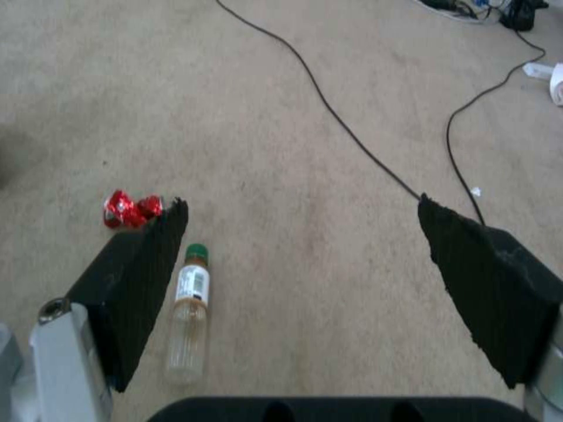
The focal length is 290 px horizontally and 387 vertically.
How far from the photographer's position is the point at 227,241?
1.858 feet

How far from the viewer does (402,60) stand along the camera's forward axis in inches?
41.75

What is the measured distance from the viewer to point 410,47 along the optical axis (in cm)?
112.9

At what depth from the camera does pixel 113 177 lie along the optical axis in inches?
24.40

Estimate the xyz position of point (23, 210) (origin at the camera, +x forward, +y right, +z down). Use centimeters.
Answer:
(55.5, -50.6, -0.4)

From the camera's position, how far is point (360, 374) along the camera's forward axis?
461 mm

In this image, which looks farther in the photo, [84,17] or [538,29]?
[538,29]

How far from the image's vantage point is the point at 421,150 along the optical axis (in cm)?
78.6

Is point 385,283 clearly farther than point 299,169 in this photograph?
No

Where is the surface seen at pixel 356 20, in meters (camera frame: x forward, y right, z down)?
(1.211, 0.313, -0.613)

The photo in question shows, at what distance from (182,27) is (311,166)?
66.6 centimetres

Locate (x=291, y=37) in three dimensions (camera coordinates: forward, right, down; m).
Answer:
(1.062, 0.032, -0.490)

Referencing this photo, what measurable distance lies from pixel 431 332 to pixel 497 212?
0.35 meters

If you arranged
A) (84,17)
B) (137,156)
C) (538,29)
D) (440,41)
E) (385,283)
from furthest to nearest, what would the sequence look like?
(538,29) → (440,41) → (84,17) → (137,156) → (385,283)

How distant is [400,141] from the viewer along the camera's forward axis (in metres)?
0.80

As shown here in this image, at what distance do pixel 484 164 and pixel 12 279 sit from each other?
107.1cm

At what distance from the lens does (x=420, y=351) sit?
1.608ft

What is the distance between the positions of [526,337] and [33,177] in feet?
2.60

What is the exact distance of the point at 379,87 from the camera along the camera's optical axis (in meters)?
0.94

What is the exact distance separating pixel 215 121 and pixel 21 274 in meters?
0.46

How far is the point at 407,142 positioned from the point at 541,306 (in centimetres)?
79.6

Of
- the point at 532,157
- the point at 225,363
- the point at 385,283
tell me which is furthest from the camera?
the point at 532,157

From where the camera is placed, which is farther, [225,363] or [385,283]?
[385,283]
